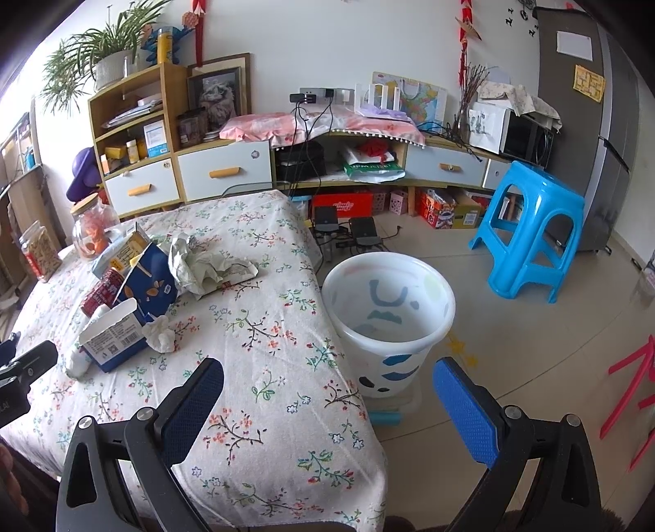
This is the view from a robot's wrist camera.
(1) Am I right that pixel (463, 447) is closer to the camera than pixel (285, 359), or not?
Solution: Nope.
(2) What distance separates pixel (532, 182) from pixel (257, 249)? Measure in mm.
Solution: 883 millimetres.
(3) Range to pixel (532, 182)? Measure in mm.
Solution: 594 millimetres.
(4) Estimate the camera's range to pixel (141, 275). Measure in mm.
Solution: 256 millimetres.
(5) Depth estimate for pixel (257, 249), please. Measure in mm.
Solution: 389 millimetres.
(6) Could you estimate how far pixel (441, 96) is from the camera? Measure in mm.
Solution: 937 millimetres.
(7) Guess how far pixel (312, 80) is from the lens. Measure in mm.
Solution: 858 millimetres.
